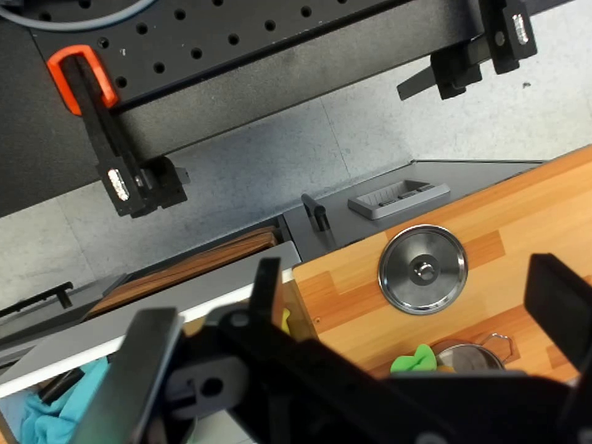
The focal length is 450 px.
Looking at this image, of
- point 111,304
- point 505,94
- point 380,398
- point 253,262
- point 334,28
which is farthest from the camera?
point 505,94

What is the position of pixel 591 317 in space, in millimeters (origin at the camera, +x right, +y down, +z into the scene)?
(77, 25, 113)

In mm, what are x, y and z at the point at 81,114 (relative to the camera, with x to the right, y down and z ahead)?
(-131, -66, 288)

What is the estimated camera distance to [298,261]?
0.491m

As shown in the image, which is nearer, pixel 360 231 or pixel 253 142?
pixel 360 231

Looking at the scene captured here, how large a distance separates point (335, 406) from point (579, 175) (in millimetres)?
501

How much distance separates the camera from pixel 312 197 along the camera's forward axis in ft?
3.340

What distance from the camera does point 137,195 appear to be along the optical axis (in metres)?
0.274

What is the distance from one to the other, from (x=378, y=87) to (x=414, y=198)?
0.496 meters

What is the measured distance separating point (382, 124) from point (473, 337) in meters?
0.608

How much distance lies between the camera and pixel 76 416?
0.519m

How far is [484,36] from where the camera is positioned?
0.307 meters

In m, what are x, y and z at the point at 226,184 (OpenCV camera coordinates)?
(-0.153, -0.083, 1.014)

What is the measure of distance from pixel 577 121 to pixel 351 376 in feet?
3.774

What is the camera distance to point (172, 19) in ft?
0.948

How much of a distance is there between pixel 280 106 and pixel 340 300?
244 millimetres

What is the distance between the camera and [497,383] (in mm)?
87

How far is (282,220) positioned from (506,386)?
807 millimetres

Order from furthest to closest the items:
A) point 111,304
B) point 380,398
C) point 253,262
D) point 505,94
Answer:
1. point 505,94
2. point 111,304
3. point 253,262
4. point 380,398

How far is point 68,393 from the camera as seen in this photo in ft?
1.760

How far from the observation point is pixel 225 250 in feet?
2.618

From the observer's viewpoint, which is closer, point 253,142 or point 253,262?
point 253,262

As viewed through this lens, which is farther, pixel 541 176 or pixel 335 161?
pixel 335 161
